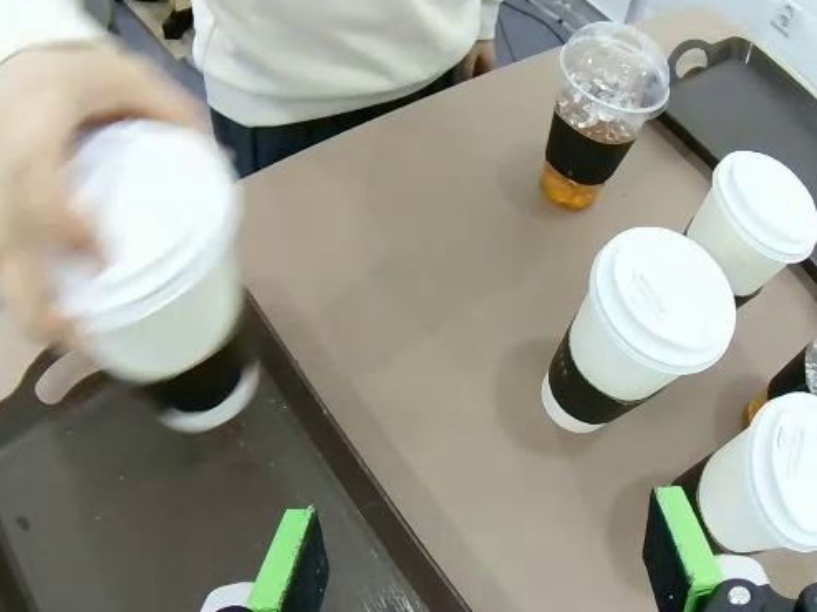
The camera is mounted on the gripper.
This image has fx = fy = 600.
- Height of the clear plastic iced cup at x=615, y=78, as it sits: 17 cm
